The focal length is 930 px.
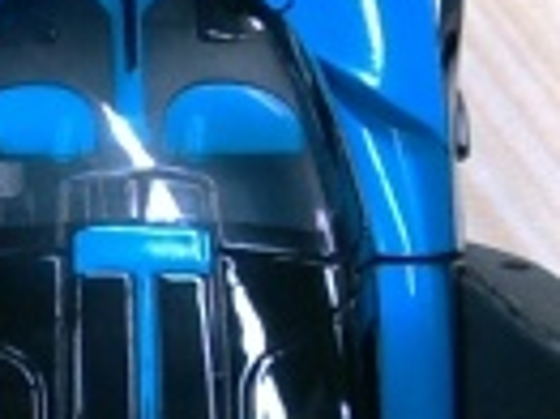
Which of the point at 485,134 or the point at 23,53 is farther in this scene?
the point at 485,134

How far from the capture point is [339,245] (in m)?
0.081

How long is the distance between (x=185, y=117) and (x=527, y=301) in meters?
0.032

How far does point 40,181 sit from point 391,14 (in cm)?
3.4

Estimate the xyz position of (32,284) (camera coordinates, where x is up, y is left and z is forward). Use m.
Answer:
(-0.006, 0.020, 0.072)

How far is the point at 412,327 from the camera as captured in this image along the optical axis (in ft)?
0.276

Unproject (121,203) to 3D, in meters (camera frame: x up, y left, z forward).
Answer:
(0.001, 0.013, 0.075)

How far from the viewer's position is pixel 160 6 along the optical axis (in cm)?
8.1

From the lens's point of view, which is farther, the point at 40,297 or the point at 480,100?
the point at 480,100

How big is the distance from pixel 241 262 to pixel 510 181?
116 mm

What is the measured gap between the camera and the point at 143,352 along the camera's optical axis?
0.072m

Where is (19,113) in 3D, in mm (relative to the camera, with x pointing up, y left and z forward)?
(8, 22, 76)

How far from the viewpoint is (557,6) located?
201 millimetres

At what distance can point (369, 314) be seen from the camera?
0.083 meters

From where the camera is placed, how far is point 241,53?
0.082 meters

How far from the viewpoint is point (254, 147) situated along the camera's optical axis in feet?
0.262

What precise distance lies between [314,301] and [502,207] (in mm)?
109

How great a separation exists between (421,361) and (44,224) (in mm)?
34

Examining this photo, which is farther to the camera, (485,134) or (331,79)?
(485,134)

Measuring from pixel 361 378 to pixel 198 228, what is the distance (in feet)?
0.062

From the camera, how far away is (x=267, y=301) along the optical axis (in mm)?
77
